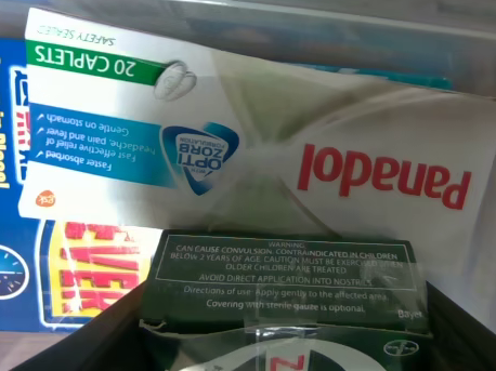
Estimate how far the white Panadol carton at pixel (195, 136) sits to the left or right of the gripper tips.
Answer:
Roughly 2.2 cm left for the white Panadol carton at pixel (195, 136).
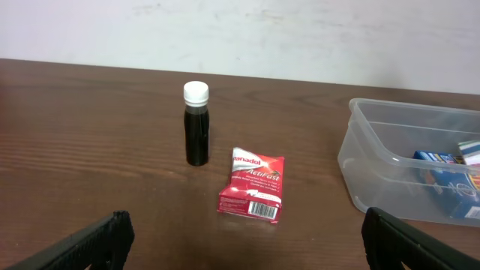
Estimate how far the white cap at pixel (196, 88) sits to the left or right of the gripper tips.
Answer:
Roughly 5.3 cm left for the white cap at pixel (196, 88).
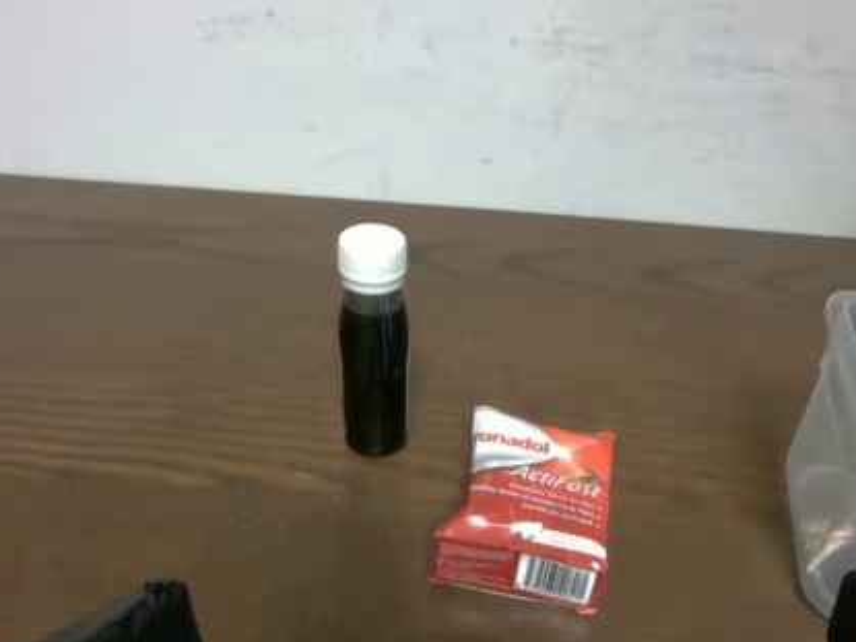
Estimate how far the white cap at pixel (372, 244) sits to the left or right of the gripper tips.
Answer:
Roughly 5.3 cm left for the white cap at pixel (372, 244).
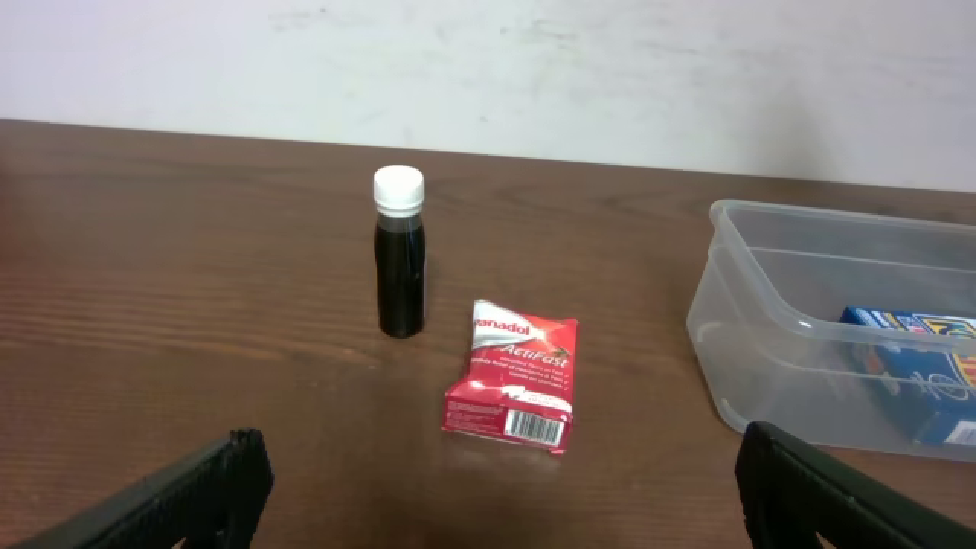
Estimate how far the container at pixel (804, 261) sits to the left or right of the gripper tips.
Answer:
Roughly 21.4 cm right for the container at pixel (804, 261).
